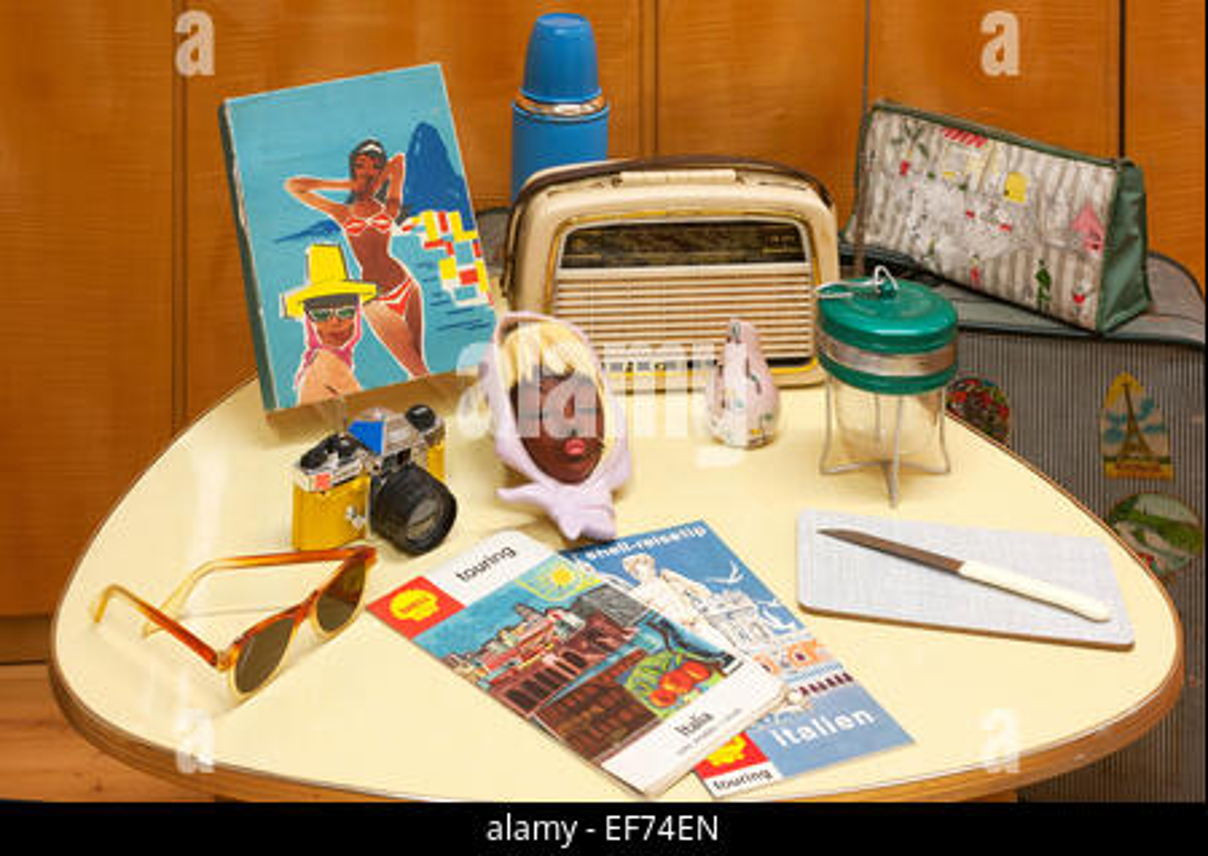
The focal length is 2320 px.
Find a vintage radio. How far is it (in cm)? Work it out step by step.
Pixel: (675, 261)
Edges: (506, 248), (836, 275)
Size in pixels = √((836 - 506)² + (275 - 248)²) = 331 px
Actual size ≈ 25.2 cm
Distance = focal length × actual size / size in pixels = 2320 × 25.2 / 331 = 176.6 cm
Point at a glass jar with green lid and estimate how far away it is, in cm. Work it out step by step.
Pixel: (884, 377)
Edges: (881, 269), (892, 503)
Size in pixels = √((892 - 881)² + (503 - 269)²) = 234 px
Actual size ≈ 16.6 cm
Distance = focal length × actual size / size in pixels = 2320 × 16.6 / 234 = 164.6 cm
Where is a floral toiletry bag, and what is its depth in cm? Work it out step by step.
Pixel: (1005, 216)
Edges: (860, 156), (1144, 269)
Size in pixels = √((1144 - 860)² + (269 - 156)²) = 306 px
Actual size ≈ 27.5 cm
Distance = focal length × actual size / size in pixels = 2320 × 27.5 / 306 = 208.5 cm
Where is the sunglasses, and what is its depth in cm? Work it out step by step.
Pixel: (272, 629)
Edges: (95, 621), (363, 594)
Size in pixels = √((363 - 95)² + (621 - 594)²) = 269 px
Actual size ≈ 17.1 cm
Distance = focal length × actual size / size in pixels = 2320 × 17.1 / 269 = 147.5 cm
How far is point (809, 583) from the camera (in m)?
1.555
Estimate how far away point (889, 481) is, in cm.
166.7
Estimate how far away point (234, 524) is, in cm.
162.7
